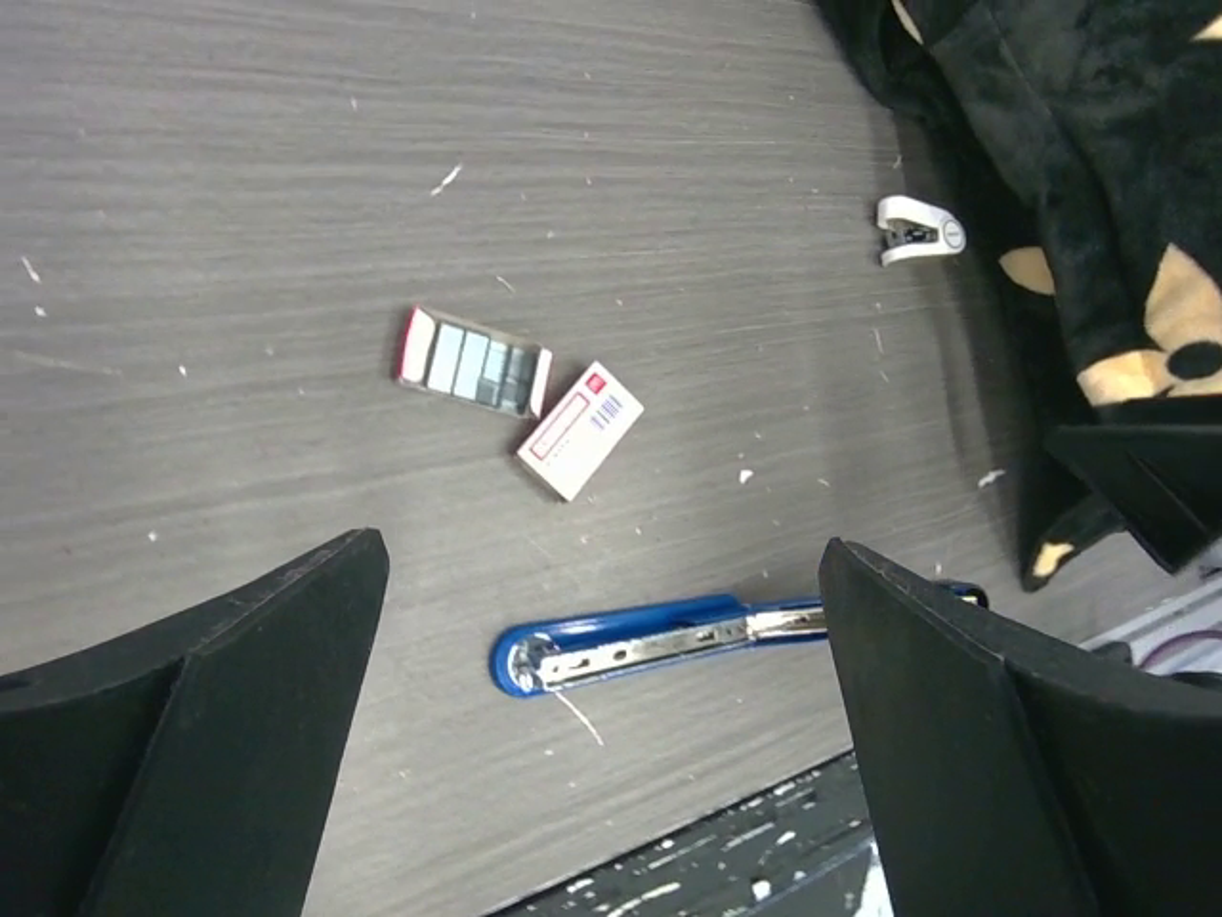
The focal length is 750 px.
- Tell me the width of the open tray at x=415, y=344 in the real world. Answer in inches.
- about 1.6 in
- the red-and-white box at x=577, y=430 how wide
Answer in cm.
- about 3.9 cm
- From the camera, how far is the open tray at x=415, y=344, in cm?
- about 36.4 cm
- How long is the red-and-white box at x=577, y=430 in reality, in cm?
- about 6.9 cm
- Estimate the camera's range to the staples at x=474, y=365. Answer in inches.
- about 15.0 in
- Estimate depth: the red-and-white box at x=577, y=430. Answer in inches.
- about 15.5 in
